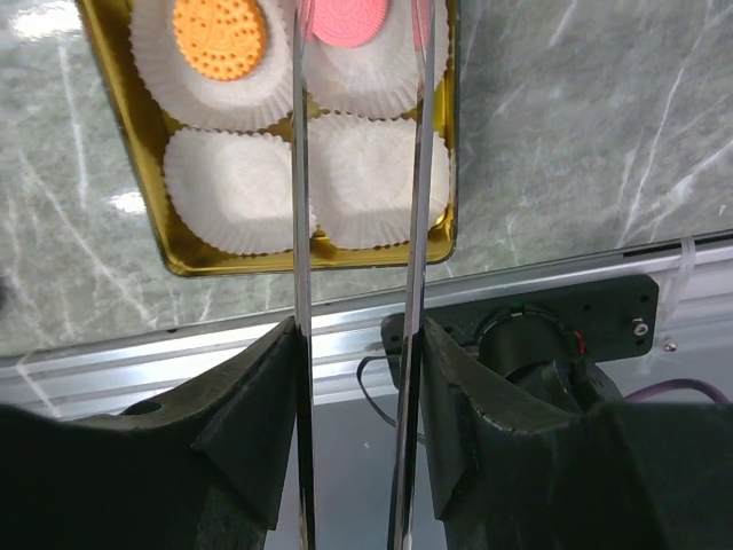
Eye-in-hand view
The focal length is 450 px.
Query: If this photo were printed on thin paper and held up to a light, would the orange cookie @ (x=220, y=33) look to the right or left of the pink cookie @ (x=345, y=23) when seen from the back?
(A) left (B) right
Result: (B)
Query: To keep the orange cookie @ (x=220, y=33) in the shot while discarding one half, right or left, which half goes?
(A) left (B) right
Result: (B)
